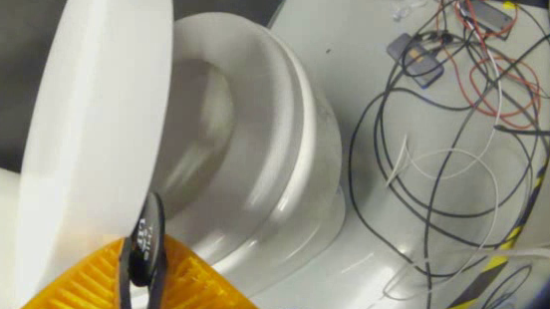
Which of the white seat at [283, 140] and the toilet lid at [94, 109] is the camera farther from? white seat
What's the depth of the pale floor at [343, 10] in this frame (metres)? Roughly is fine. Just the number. 0.73
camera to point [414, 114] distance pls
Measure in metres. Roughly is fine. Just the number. 0.57
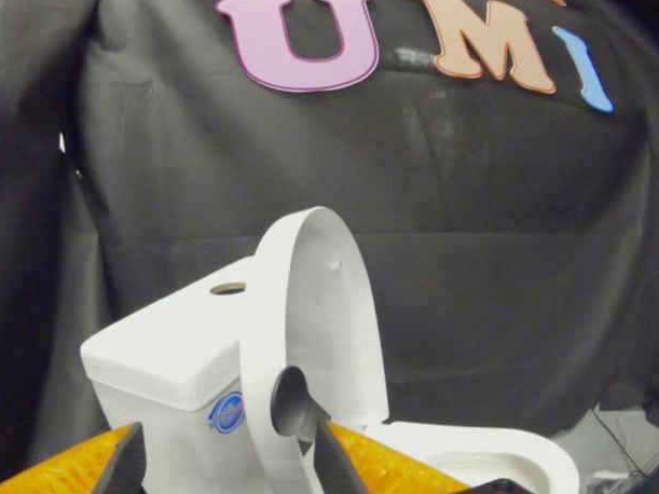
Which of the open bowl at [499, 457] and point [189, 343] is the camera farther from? open bowl at [499, 457]
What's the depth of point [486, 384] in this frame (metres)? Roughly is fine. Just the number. 0.77
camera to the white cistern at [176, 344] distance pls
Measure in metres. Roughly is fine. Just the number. 0.24
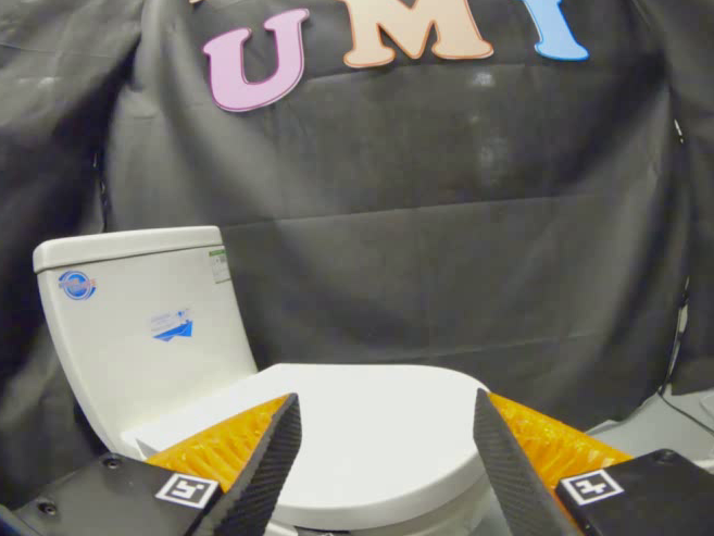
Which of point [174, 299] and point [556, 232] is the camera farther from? point [556, 232]
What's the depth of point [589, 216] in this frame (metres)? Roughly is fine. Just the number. 0.70
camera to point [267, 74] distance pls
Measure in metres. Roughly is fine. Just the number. 0.73
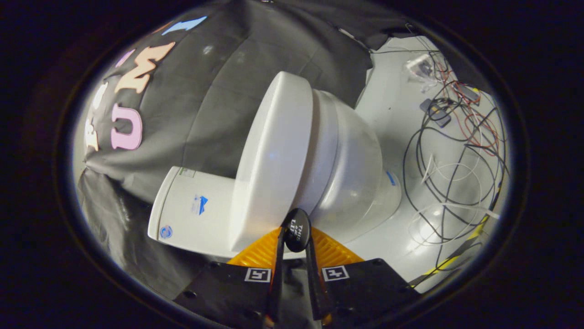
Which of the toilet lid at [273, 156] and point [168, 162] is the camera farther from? point [168, 162]
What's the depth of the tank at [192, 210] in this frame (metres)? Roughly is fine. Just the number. 0.37
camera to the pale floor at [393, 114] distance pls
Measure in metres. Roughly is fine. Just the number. 0.46
